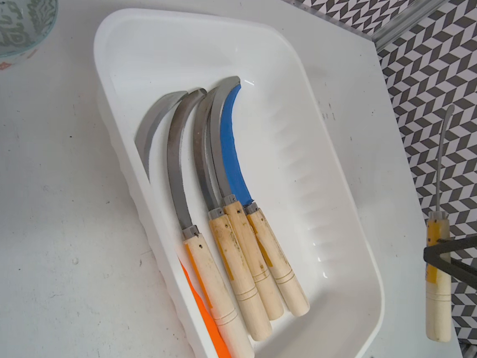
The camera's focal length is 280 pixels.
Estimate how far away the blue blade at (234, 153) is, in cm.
33.8
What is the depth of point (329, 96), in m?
0.529
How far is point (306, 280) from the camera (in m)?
0.380
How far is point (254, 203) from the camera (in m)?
0.339
